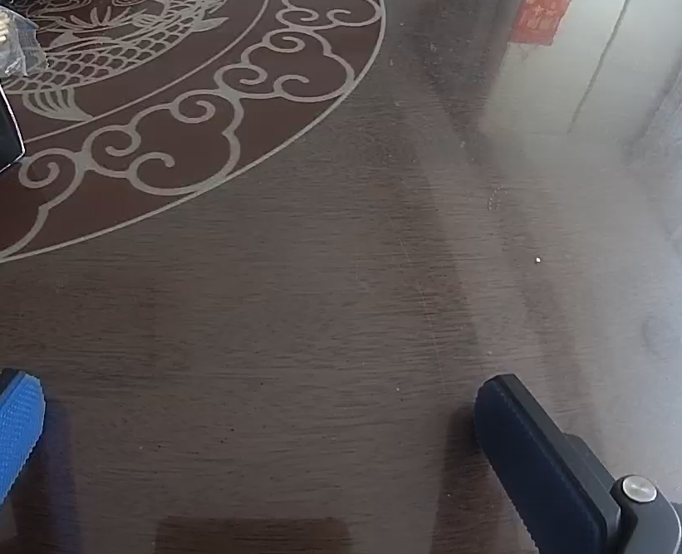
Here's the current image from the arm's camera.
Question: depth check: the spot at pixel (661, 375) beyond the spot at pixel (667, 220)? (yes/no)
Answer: no

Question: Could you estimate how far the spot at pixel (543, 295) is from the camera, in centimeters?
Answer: 15 cm

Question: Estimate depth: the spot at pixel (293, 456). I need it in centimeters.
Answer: 12 cm

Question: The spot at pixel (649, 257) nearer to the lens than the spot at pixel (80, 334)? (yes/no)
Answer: no

